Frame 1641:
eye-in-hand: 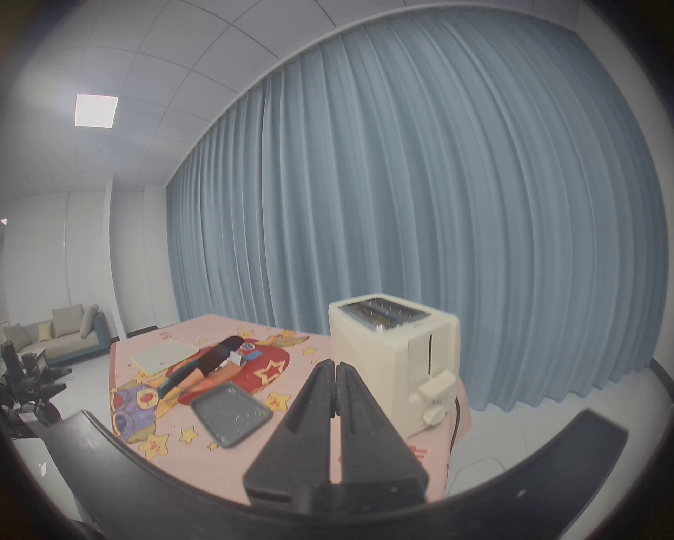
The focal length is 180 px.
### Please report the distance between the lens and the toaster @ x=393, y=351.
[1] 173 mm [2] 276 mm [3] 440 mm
1

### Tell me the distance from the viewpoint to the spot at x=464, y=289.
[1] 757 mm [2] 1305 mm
1

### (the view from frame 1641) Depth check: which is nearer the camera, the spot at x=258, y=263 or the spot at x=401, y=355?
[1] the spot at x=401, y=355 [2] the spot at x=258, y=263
1

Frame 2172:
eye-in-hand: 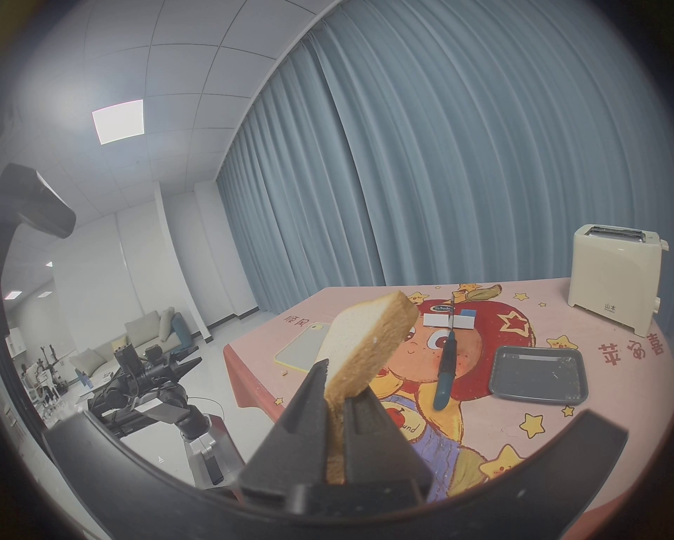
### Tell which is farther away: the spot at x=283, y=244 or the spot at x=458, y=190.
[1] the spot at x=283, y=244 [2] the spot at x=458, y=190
1

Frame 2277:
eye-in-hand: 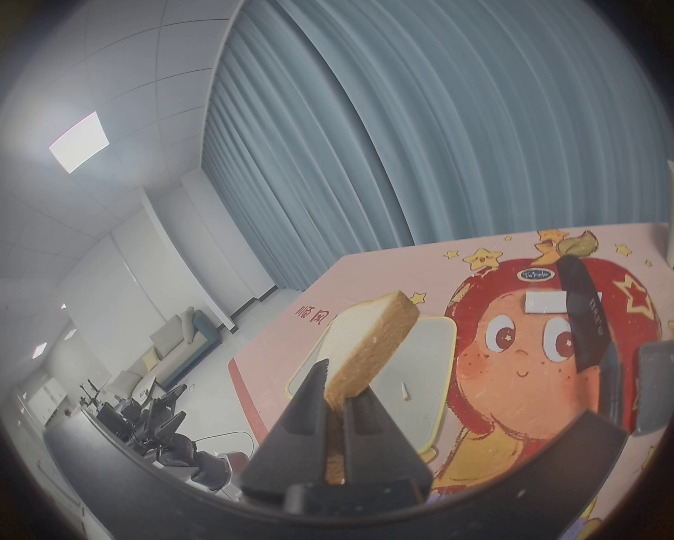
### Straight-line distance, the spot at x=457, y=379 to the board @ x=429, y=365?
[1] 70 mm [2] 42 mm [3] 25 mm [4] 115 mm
2

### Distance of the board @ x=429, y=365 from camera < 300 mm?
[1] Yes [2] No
1

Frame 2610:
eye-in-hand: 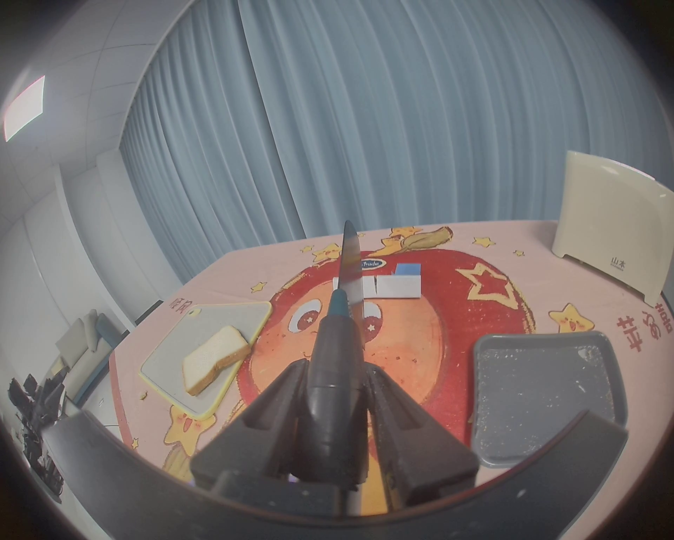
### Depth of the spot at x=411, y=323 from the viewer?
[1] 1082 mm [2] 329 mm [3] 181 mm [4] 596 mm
3

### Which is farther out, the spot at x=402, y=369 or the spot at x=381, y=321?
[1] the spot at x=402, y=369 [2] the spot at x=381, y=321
2

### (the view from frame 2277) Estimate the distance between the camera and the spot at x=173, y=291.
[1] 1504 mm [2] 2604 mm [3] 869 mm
2

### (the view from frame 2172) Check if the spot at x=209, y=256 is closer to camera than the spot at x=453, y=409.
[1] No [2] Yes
1

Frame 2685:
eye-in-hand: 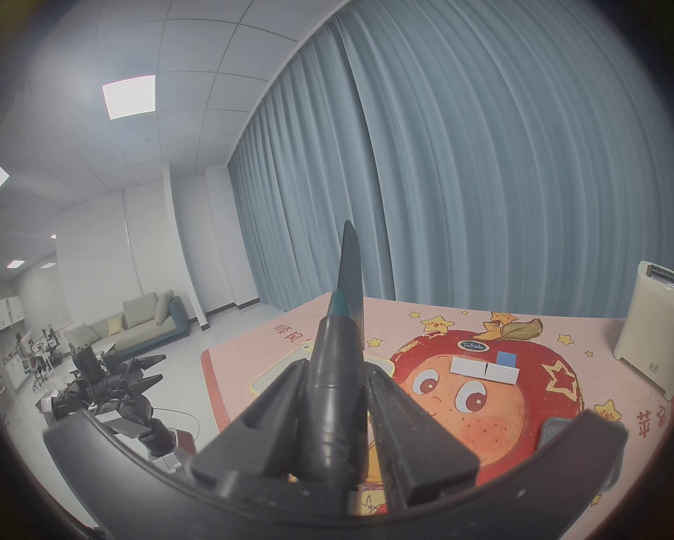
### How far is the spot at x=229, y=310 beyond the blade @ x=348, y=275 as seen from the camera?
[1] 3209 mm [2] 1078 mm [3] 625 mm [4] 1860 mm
1

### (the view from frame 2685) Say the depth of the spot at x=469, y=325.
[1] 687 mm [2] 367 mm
2

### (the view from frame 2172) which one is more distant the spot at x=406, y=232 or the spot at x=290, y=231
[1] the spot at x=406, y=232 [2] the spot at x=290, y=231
2

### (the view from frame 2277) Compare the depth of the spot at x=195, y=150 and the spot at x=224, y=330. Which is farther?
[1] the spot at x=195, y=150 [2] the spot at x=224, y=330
2

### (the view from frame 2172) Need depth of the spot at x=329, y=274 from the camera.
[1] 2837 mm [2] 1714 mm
2

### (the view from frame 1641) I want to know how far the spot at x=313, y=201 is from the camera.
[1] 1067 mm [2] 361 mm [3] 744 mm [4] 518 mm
1

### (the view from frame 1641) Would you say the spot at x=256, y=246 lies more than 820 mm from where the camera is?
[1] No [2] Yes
2

